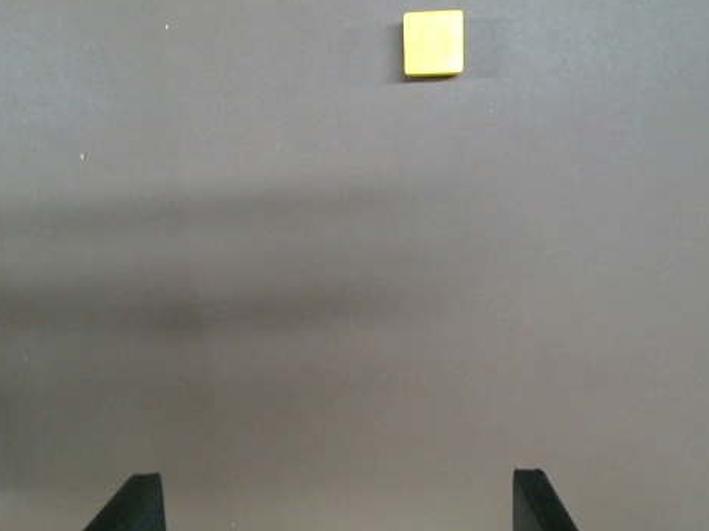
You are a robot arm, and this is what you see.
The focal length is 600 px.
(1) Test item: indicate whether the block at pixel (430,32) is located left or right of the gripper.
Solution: Right.
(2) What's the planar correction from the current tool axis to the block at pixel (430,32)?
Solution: 0.058 m to the right, 0.213 m up.
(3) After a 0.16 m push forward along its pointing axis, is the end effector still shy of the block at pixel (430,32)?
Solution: Yep.
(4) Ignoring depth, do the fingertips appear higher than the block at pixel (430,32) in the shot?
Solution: Nope.
